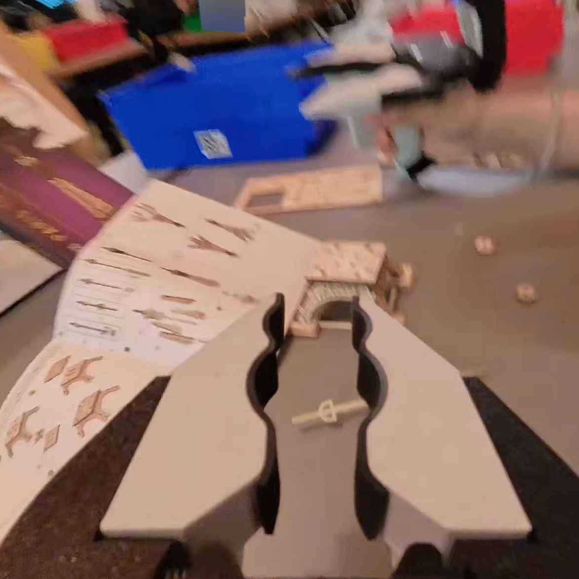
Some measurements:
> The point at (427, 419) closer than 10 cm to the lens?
Yep.
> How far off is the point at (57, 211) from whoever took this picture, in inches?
Roughly 13.0 in from the viewpoint.
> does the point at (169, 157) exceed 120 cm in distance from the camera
Nope.
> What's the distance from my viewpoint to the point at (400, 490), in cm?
About 6.4 cm from the camera.
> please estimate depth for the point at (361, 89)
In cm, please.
Roughly 34.5 cm.
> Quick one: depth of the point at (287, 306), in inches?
I'd say 11.8 in.
